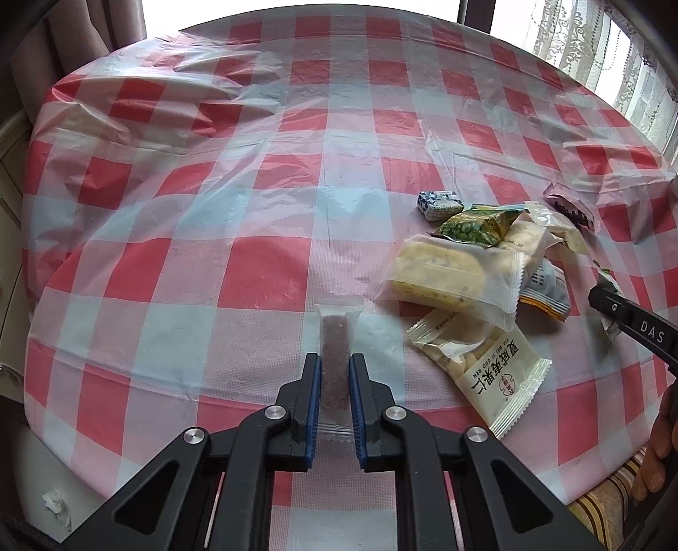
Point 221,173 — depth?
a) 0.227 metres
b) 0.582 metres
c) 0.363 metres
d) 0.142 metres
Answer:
a
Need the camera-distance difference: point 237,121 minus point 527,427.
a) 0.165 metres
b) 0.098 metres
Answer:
a
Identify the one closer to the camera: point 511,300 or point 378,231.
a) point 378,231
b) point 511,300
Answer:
b
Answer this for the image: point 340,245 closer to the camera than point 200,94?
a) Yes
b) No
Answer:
a
